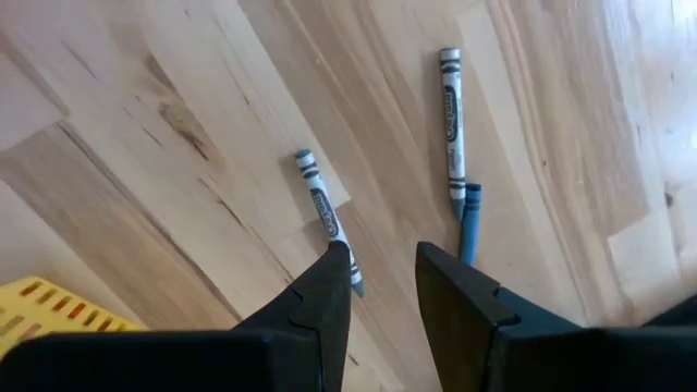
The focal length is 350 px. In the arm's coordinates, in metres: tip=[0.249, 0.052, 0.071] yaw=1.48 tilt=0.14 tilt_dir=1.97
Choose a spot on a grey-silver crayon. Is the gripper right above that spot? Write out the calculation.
Grey-silver crayon: at (306, 161)
Spot straight below the gripper: (355, 185)
Gap right in the image ≈ -0.025 m
Gap up in the image ≈ 0.015 m
Image right, in the arm's axes = (cos(yaw), sin(yaw)) = (cos(1.48), sin(1.48)) = (0.091, 0.996)
Image up, in the arm's axes = (-sin(yaw), cos(yaw)) = (-0.996, 0.091)
Move = gap right × image right + gap up × image up = -0.025 × (0.091, 0.996) + 0.015 × (-0.996, 0.091) = (-0.017, -0.024) m
Target = tip + move = (0.249, 0.052) + (-0.017, -0.024) = (0.232, 0.028) m
Length of the move = √((-0.017)² + (-0.024)²) = 0.029 m
Lined up (within 0.02 m)? 0.029 ≥ 0.02, so no
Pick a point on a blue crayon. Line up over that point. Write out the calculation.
Blue crayon: at (471, 213)
Spot straight below the gripper: (355, 185)
Gap right in the image ≈ 0.066 m
Gap up in the image ≈ -0.017 m
Image right, in the arm's axes = (cos(yaw), sin(yaw)) = (cos(1.48), sin(1.48)) = (0.091, 0.996)
Image up, in the arm's axes = (-sin(yaw), cos(yaw)) = (-0.996, 0.091)
Move = gap right × image right + gap up × image up = 0.066 × (0.091, 0.996) + (-0.017) × (-0.996, 0.091) = (0.023, 0.064) m
Target = tip + move = (0.249, 0.052) + (0.023, 0.064) = (0.272, 0.116) m
Length of the move = √(0.023² + 0.064²) = 0.068 m
Already lined up (within 0.02 m)? 0.068 ≥ 0.02, so no
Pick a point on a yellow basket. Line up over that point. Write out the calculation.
Yellow basket: at (41, 309)
Spot straight below the gripper: (355, 185)
Gap right in the image ≈ -0.144 m
Gap up in the image ≈ -0.044 m
Image right, in the arm's axes = (cos(yaw), sin(yaw)) = (cos(1.48), sin(1.48)) = (0.091, 0.996)
Image up, in the arm's axes = (-sin(yaw), cos(yaw)) = (-0.996, 0.091)
Move = gap right × image right + gap up × image up = -0.144 × (0.091, 0.996) + (-0.044) × (-0.996, 0.091) = (0.031, -0.147) m
Target = tip + move = (0.249, 0.052) + (0.031, -0.147) = (0.280, -0.095) m
Length of the move = √(0.031² + (-0.147)²) = 0.150 m
Already lined up (within 0.02 m)? 0.150 ≥ 0.02, so no
